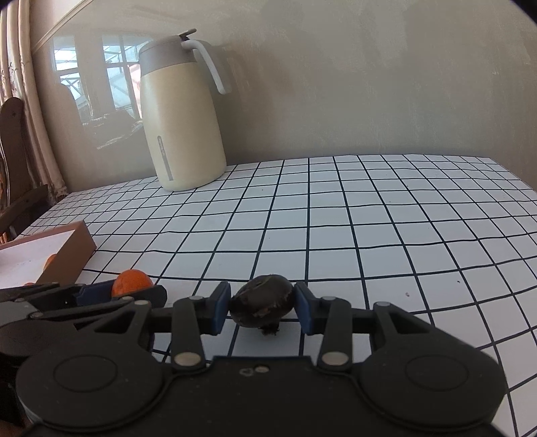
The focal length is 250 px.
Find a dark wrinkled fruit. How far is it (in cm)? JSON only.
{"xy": [265, 299], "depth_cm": 12.5}
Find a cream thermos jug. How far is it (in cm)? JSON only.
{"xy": [178, 108], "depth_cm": 34.7}
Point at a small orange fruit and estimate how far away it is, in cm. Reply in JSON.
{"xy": [131, 281], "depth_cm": 17.4}
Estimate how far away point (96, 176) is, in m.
0.60
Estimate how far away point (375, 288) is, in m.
0.18
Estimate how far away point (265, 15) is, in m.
0.34
